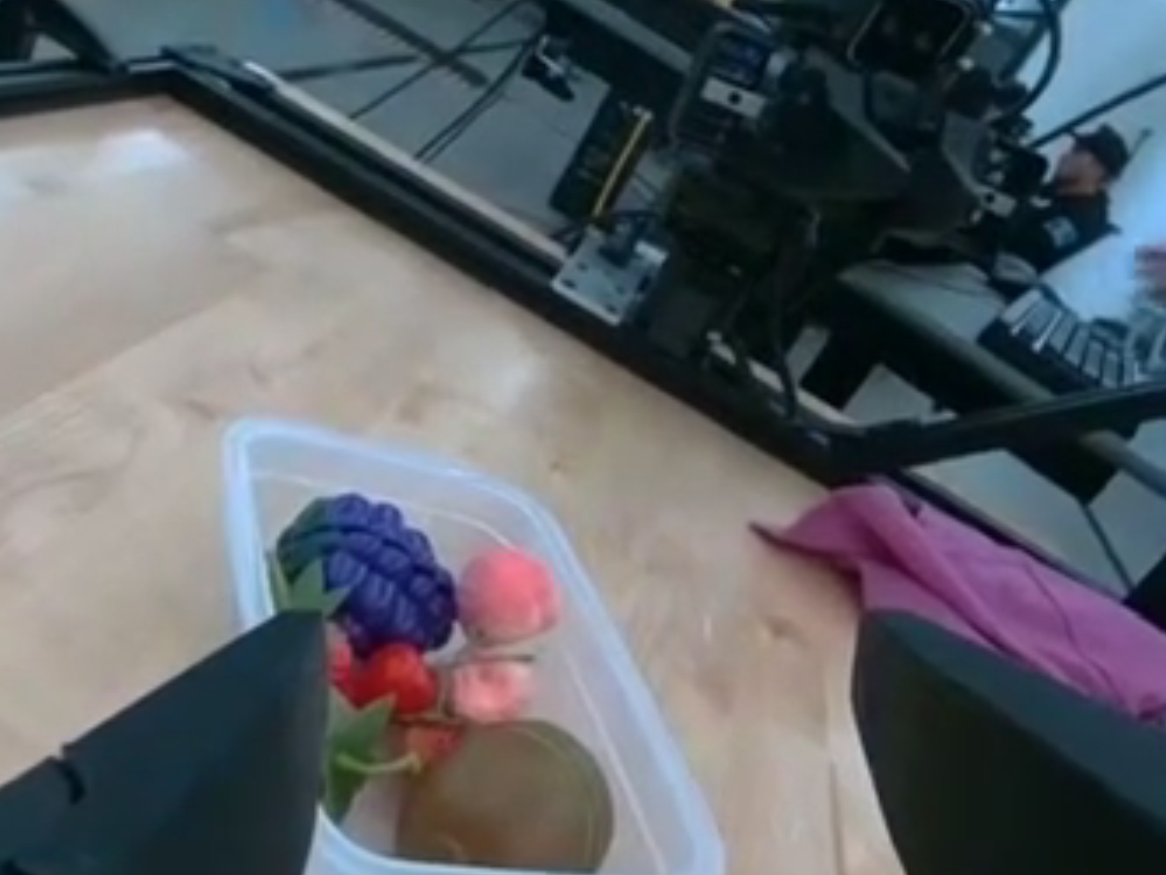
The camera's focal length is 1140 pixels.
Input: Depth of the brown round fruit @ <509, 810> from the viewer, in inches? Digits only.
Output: 10.8
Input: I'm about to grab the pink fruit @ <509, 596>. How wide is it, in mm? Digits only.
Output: 32
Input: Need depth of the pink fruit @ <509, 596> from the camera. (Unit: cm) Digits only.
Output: 35.2
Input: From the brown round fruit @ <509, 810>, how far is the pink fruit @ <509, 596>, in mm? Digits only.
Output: 88
